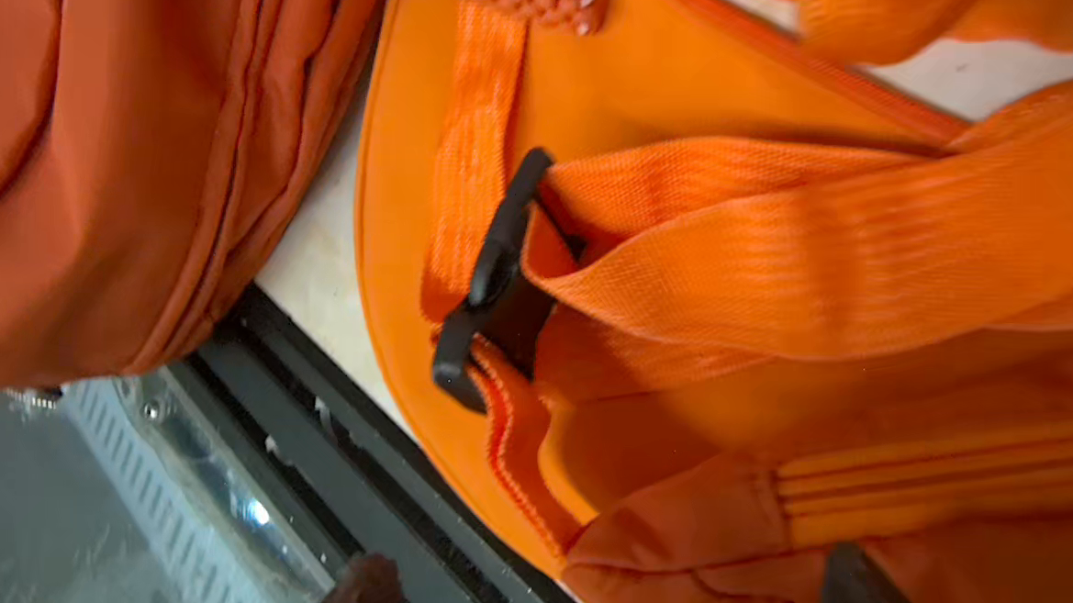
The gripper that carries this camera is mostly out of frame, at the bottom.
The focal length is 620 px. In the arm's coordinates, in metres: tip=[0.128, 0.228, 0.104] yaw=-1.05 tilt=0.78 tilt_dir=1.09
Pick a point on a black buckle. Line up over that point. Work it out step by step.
Black buckle: at (492, 275)
Spot straight below the gripper: (700, 526)
Error right in the picture ≈ -0.058 m
Error up in the picture ≈ 0.051 m
Picture right, in the arm's axes = (cos(yaw), sin(yaw)) = (cos(-1.05), sin(-1.05)) = (0.498, -0.867)
Picture up, in the arm's axes = (-sin(yaw), cos(yaw)) = (0.867, 0.498)
Move = error right × picture right + error up × picture up = -0.058 × (0.498, -0.867) + 0.051 × (0.867, 0.498) = (0.015, 0.076) m
Target = tip + move = (0.128, 0.228) + (0.015, 0.076) = (0.143, 0.304) m
Distance to move = √(0.015² + 0.076²) = 0.077 m
Lined up before the move (within 0.02 m)? 0.077 ≥ 0.02, so no
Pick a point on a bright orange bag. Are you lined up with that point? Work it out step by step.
Bright orange bag: at (607, 86)
Spot straight below the gripper: (700, 526)
Error right in the picture ≈ -0.045 m
Error up in the picture ≈ 0.114 m
Picture right, in the arm's axes = (cos(yaw), sin(yaw)) = (cos(-1.05), sin(-1.05)) = (0.498, -0.867)
Picture up, in the arm's axes = (-sin(yaw), cos(yaw)) = (0.867, 0.498)
Move = error right × picture right + error up × picture up = -0.045 × (0.498, -0.867) + 0.114 × (0.867, 0.498) = (0.076, 0.096) m
Target = tip + move = (0.128, 0.228) + (0.076, 0.096) = (0.204, 0.324) m
Distance to move = √(0.076² + 0.096²) = 0.122 m
Lined up (within 0.02 m)? 0.122 ≥ 0.02, so no
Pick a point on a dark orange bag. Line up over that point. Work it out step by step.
Dark orange bag: at (113, 38)
Spot straight below the gripper: (700, 526)
Error right in the picture ≈ -0.174 m
Error up in the picture ≈ 0.121 m
Picture right, in the arm's axes = (cos(yaw), sin(yaw)) = (cos(-1.05), sin(-1.05)) = (0.498, -0.867)
Picture up, in the arm's axes = (-sin(yaw), cos(yaw)) = (0.867, 0.498)
Move = error right × picture right + error up × picture up = -0.174 × (0.498, -0.867) + 0.121 × (0.867, 0.498) = (0.018, 0.211) m
Target = tip + move = (0.128, 0.228) + (0.018, 0.211) = (0.146, 0.439) m
Distance to move = √(0.018² + 0.211²) = 0.212 m
Lined up before the move (within 0.02 m)? 0.212 ≥ 0.02, so no
